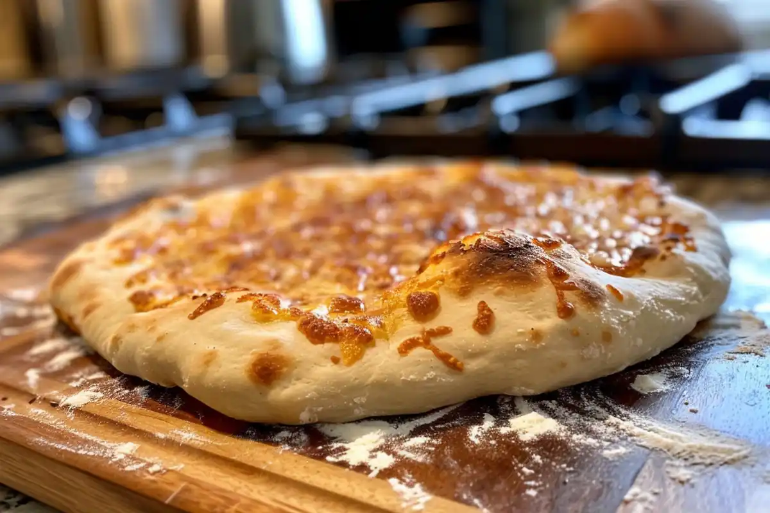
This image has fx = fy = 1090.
Operator: What depth does the camera see the pizza dough at (mm)?
Robot: 473 mm
Operator: What's the real length of the pizza dough, longest dimension (mm)?
Robot: 280 mm
